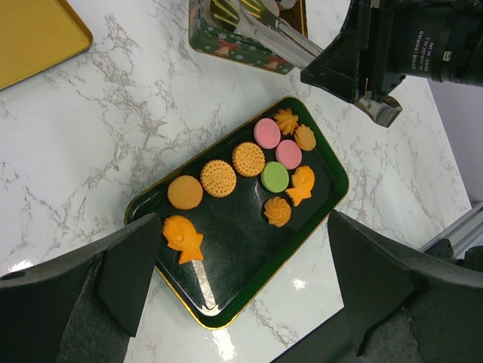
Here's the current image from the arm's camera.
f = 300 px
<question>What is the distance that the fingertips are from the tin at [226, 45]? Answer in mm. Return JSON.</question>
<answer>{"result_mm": 321}</answer>
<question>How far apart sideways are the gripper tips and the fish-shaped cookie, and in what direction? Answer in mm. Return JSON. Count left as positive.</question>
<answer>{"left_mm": 71}</answer>
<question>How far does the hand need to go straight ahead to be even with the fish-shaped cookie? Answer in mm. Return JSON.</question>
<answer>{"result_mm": 87}</answer>
